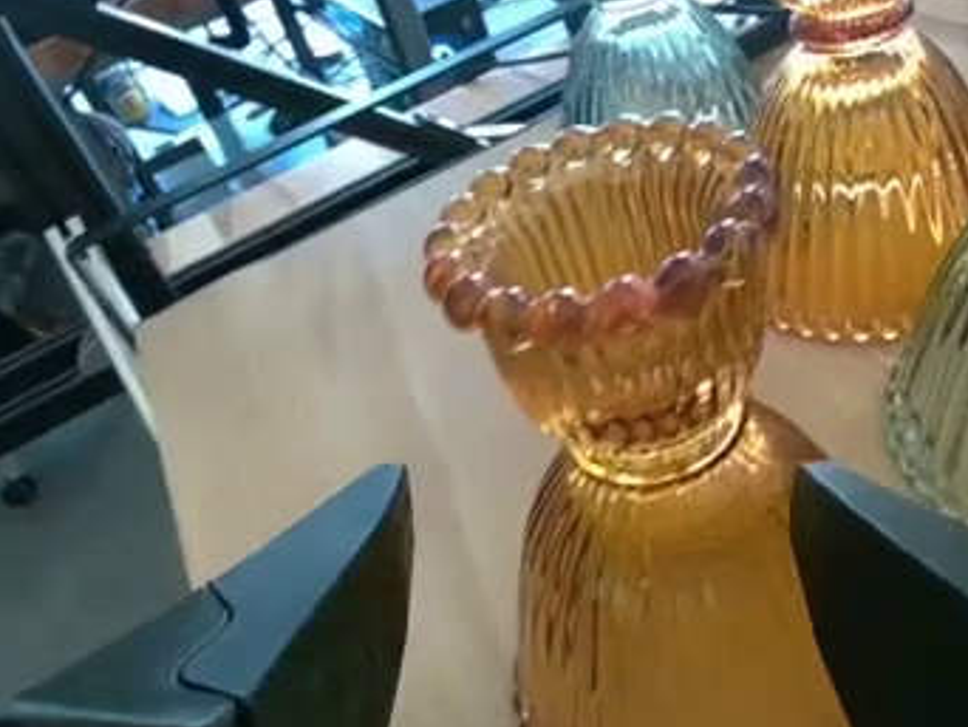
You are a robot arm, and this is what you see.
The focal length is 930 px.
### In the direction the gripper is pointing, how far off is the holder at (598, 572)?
0.5 centimetres.

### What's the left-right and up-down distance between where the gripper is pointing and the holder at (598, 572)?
0.2 centimetres to the left, then 1.1 centimetres down.

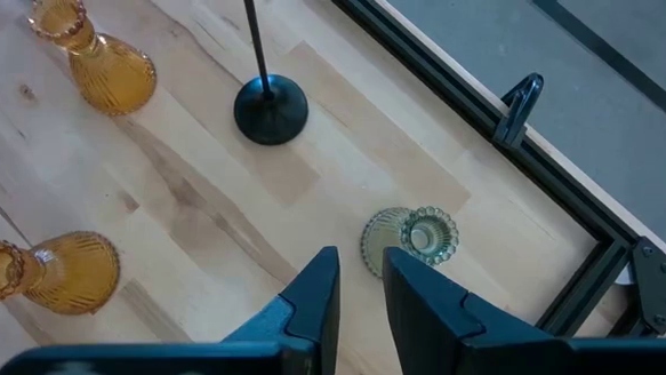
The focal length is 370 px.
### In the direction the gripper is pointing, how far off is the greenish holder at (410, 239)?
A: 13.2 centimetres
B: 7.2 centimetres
A: 13.2 centimetres

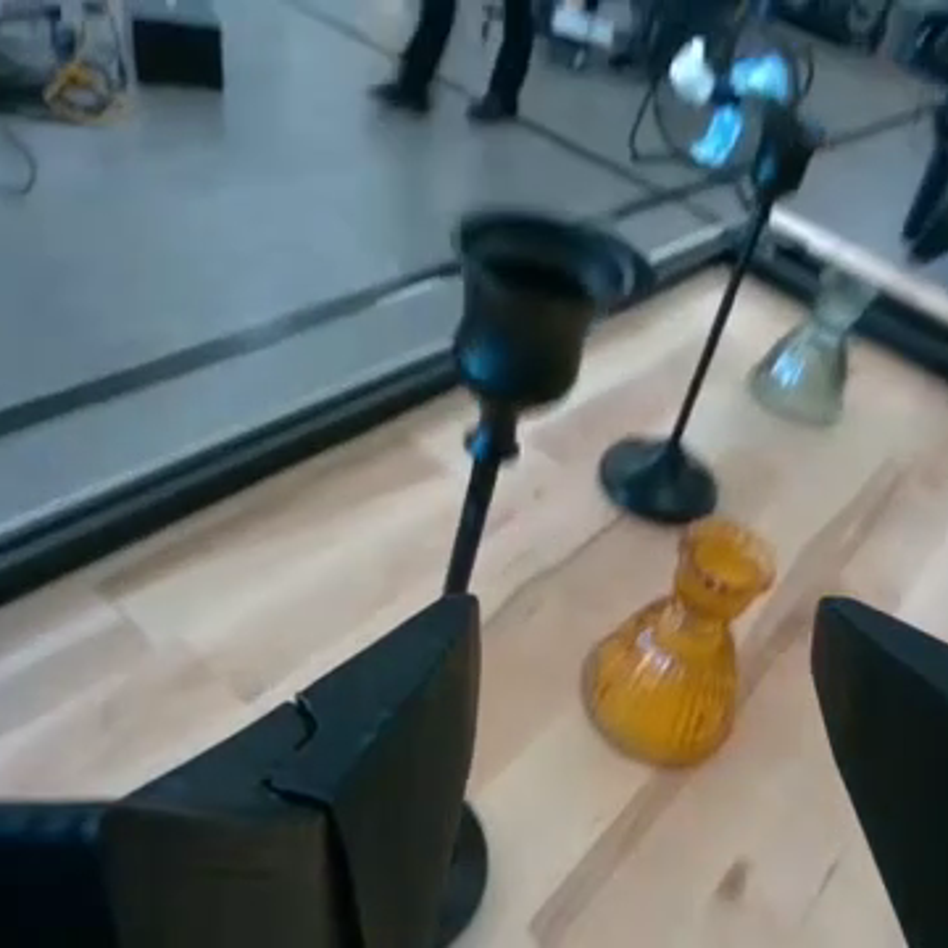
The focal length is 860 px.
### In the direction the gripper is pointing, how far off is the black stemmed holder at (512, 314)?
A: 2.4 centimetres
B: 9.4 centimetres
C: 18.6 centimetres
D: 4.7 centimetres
D: 4.7 centimetres

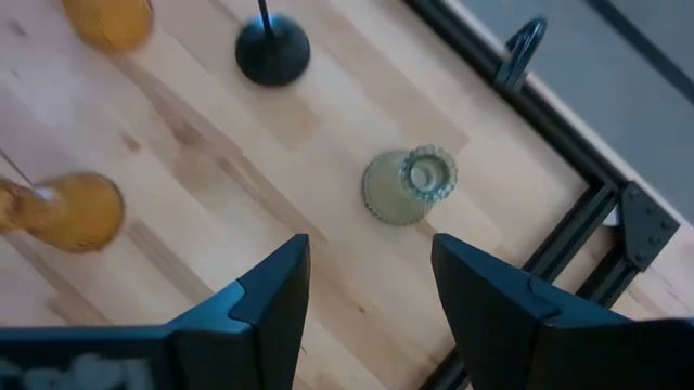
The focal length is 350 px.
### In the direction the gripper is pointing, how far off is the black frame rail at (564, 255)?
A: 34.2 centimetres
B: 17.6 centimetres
B: 17.6 centimetres

